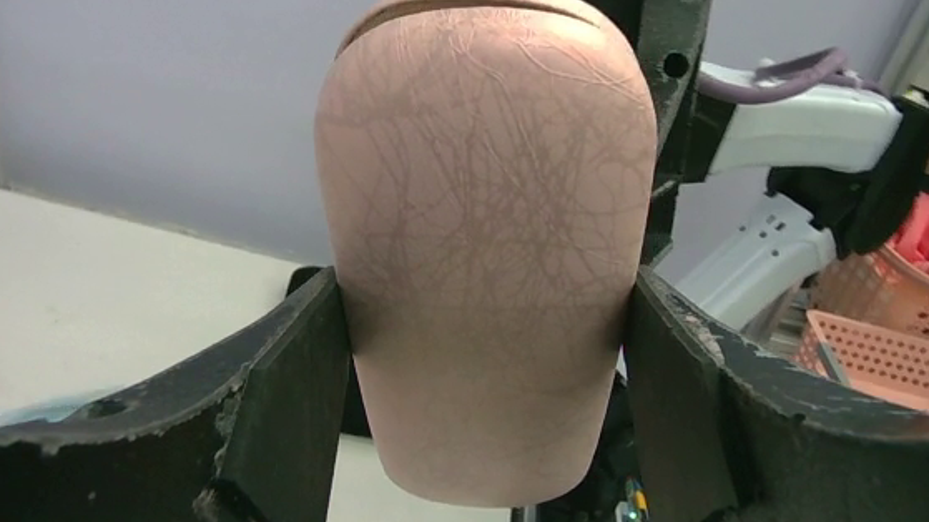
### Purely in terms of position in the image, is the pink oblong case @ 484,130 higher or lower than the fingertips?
The pink oblong case @ 484,130 is higher in the image.

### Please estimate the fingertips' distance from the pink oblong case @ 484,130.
From the fingertips, the distance to the pink oblong case @ 484,130 comes to 5.1 centimeters.

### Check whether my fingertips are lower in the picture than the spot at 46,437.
No.

